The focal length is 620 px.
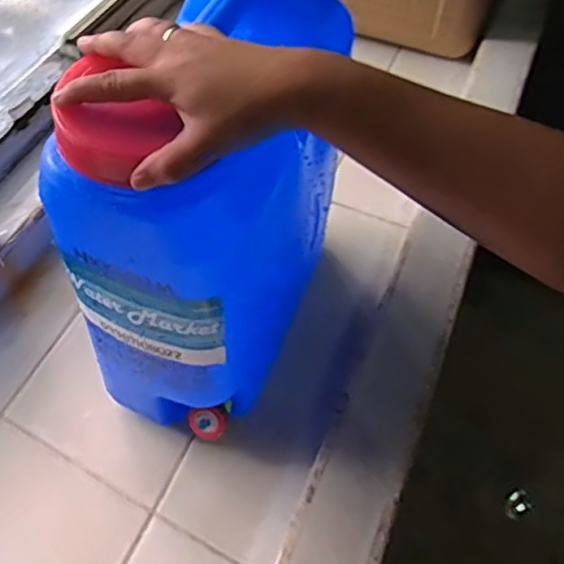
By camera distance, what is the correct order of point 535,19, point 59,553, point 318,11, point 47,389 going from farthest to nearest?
point 535,19 → point 47,389 → point 59,553 → point 318,11

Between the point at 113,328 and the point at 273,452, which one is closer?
the point at 113,328

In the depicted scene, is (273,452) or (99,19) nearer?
(273,452)

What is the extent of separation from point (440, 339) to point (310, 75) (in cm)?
44.0

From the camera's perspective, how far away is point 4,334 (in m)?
0.755

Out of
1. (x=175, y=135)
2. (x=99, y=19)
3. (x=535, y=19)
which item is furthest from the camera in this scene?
(x=535, y=19)

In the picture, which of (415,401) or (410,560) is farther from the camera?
(410,560)

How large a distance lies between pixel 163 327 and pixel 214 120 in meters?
0.201

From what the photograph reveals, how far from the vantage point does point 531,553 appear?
1448 mm

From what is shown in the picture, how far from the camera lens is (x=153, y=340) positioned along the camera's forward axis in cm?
51.4

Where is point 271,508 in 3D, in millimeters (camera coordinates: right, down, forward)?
(-16, 213, 678)

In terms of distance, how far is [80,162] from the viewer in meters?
0.365

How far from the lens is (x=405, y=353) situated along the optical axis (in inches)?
27.54

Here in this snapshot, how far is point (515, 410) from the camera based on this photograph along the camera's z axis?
4.612ft

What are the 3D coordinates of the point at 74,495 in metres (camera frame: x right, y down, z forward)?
(-0.214, 0.209, 0.671)

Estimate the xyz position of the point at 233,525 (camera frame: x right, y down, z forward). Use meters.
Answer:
(-0.053, 0.227, 0.670)

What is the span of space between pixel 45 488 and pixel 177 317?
31.4 centimetres

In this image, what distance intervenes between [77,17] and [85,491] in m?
0.616

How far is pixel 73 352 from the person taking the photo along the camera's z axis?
0.742 metres

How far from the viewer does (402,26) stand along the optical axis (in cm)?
100.0

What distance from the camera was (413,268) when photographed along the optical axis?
746 mm

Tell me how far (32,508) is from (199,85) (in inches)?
20.01

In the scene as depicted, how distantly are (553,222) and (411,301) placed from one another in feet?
1.238
